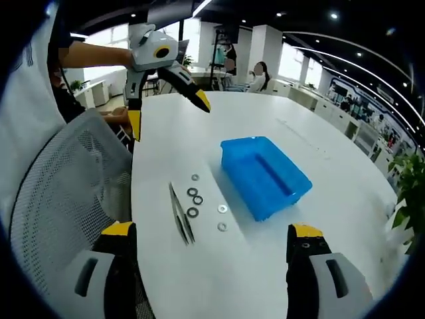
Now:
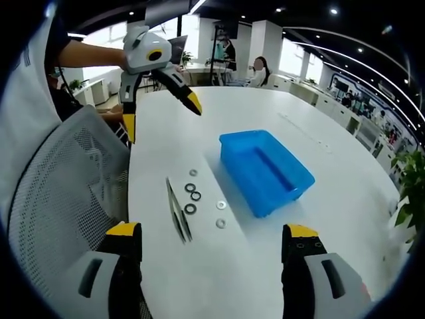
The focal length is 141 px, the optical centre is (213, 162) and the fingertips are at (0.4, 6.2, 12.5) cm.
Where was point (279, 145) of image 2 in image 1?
[278, 151]
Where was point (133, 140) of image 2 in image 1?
[138, 137]
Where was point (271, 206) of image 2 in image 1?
[271, 210]
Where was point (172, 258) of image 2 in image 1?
[176, 260]
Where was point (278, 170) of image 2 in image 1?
[277, 175]
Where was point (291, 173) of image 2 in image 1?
[290, 178]
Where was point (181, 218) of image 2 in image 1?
[184, 222]
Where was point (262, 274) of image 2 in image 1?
[262, 275]
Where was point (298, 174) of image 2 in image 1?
[296, 179]
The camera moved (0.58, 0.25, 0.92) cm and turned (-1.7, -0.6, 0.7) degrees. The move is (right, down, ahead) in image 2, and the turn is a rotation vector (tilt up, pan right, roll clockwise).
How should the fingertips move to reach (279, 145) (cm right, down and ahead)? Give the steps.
In image 1: (278, 151)
Lens distortion: small
Corrected for the turn = (278, 151) rotated by (1.7, 0.6, -0.7) degrees = (280, 146)
Shift in x = 280 − 279 = 1 px, too small to triangulate
Estimated depth ≈ 27.2 cm
Right of the camera ≈ 13.7 cm
Down from the camera ≈ -3.7 cm
Offset = (right, down, depth) − fingertips = (13.7, -3.7, 27.2) − (0.4, 6.2, 12.5) = (13.3, -9.9, 14.7) cm
Is that point where the fingertips would close? no
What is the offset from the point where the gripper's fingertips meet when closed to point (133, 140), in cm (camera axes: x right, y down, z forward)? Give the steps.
In image 1: (138, 137)
Lens distortion: too large to triangulate
Estimated depth ≈ 19.3 cm
Right of the camera ≈ -12.5 cm
Down from the camera ≈ -3.5 cm
Offset = (right, down, depth) − fingertips = (-12.5, -3.5, 19.3) − (0.4, 6.2, 12.5) = (-12.9, -9.7, 6.8) cm
Is that point where the fingertips would close? no
